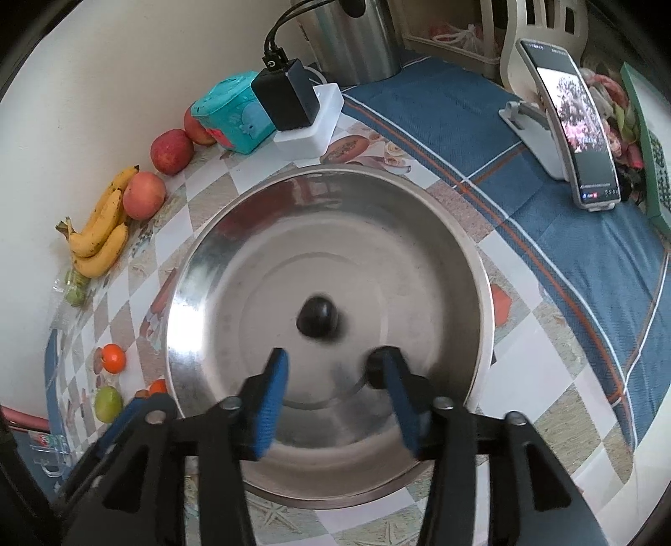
Is the steel bowl at (420, 202) nearer the camera than pixel (251, 403) is?
No

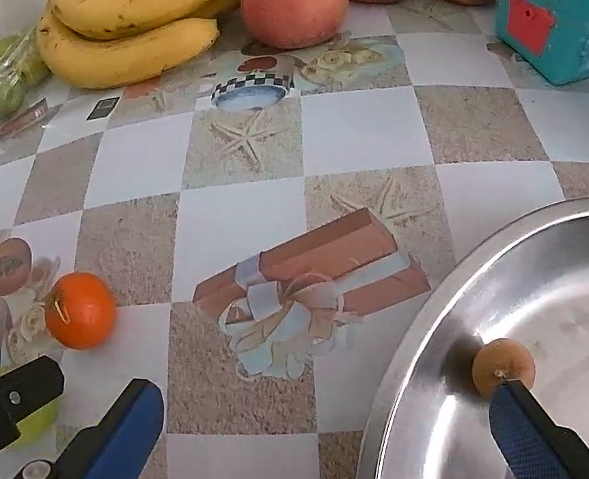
Is pixel (318, 75) nearer the camera than the teal box at (565, 3) is?
No

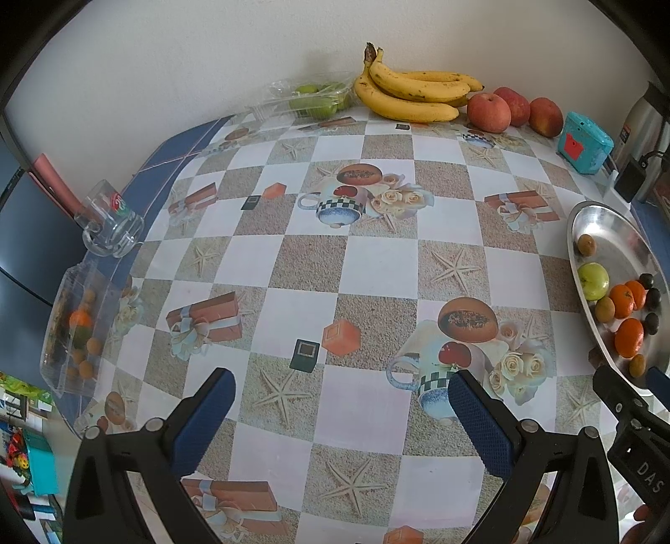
Is the tabletop at (377, 260) nearer the camera than pixel (400, 412) is?
No

